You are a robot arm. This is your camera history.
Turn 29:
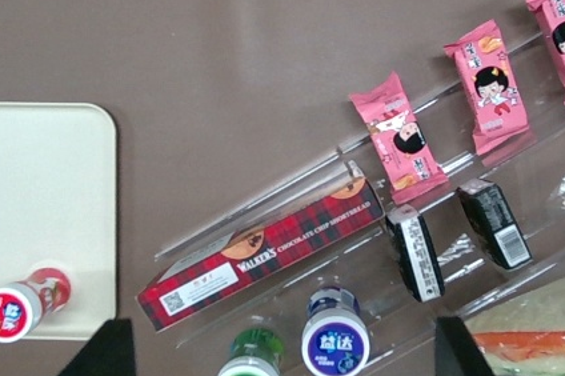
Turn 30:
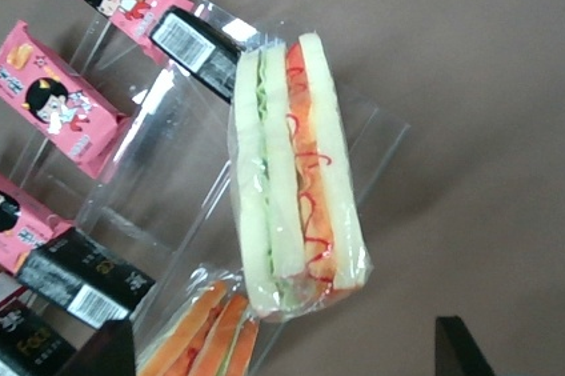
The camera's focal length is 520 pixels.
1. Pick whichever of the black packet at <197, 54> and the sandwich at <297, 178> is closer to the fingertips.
The sandwich.
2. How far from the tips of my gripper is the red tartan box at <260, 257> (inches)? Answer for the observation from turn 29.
12.4in.
